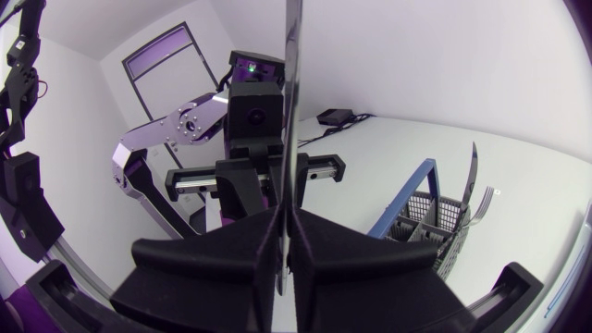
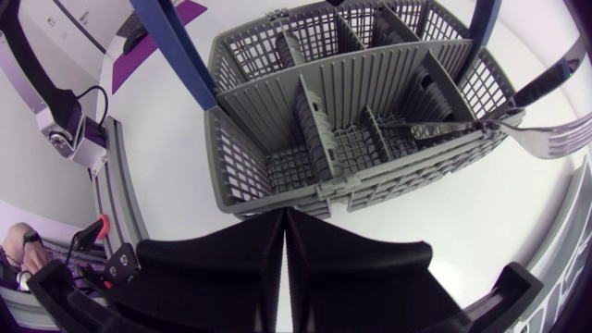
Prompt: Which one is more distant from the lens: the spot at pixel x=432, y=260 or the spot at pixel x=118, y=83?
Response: Probably the spot at pixel x=118, y=83.

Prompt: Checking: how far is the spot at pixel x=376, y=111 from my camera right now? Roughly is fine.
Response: 21 centimetres, roughly.

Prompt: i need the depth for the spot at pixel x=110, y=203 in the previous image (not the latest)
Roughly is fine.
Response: Depth: 127 centimetres.

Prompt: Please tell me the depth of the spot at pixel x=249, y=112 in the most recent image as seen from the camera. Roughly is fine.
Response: About 18 centimetres from the camera.

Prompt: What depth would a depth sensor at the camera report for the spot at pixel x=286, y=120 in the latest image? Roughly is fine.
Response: 20 centimetres.

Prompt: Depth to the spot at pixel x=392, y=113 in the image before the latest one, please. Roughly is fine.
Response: Roughly 92 centimetres from the viewpoint.

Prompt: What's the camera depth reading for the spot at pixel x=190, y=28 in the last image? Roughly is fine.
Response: Around 41 centimetres.

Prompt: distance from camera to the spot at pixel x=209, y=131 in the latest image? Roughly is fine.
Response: Looks like 14 centimetres.

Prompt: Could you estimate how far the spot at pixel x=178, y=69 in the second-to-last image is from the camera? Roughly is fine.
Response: About 240 centimetres.

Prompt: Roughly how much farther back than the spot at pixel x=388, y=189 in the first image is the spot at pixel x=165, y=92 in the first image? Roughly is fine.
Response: About 184 centimetres further away.

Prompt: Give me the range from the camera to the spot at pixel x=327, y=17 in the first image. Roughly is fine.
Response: It's 89 centimetres away.

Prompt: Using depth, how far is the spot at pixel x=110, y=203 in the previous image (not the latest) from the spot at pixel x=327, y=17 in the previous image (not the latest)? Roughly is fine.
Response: Roughly 206 centimetres in a straight line.

